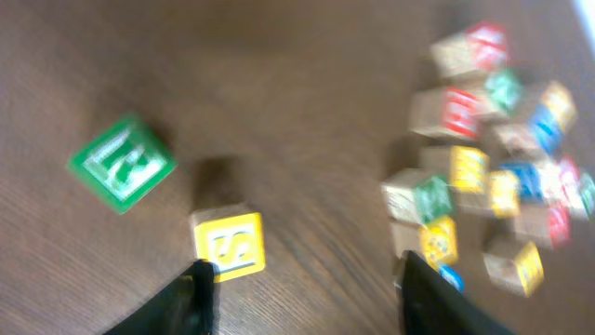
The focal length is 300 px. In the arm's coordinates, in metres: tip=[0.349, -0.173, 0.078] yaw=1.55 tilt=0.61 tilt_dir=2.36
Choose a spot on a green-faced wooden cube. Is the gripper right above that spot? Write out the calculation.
Green-faced wooden cube: at (125, 162)
Where the gripper would land: (241, 231)
Gap right in the image ≈ -0.051 m
Gap up in the image ≈ 0.035 m
Image right, in the arm's axes = (cos(yaw), sin(yaw)) = (cos(1.55), sin(1.55)) = (0.021, 1.000)
Image up, in the arm's axes = (-sin(yaw), cos(yaw)) = (-1.000, 0.021)
Move = gap right · image right + gap up · image up = -0.051 · (0.021, 1.000) + 0.035 · (-1.000, 0.021) = (-0.036, -0.050) m
Target = tip + move = (0.349, -0.173) + (-0.036, -0.050) = (0.313, -0.223) m
Distance to move = √((-0.036)² + (-0.050)²) = 0.062 m
Lined up (within 0.02 m)? 0.062 ≥ 0.02, so no
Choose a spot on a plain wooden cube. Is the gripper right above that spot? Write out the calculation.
Plain wooden cube: at (511, 256)
Where the gripper would land: (241, 231)
Gap right in the image ≈ 0.243 m
Gap up in the image ≈ -0.046 m
Image right, in the arm's axes = (cos(yaw), sin(yaw)) = (cos(1.55), sin(1.55)) = (0.021, 1.000)
Image up, in the arm's axes = (-sin(yaw), cos(yaw)) = (-1.000, 0.021)
Move = gap right · image right + gap up · image up = 0.243 · (0.021, 1.000) + (-0.046) · (-1.000, 0.021) = (0.051, 0.242) m
Target = tip + move = (0.349, -0.173) + (0.051, 0.242) = (0.400, 0.069) m
Distance to move = √(0.051² + 0.242²) = 0.247 m
Lined up (within 0.02 m)? 0.247 ≥ 0.02, so no
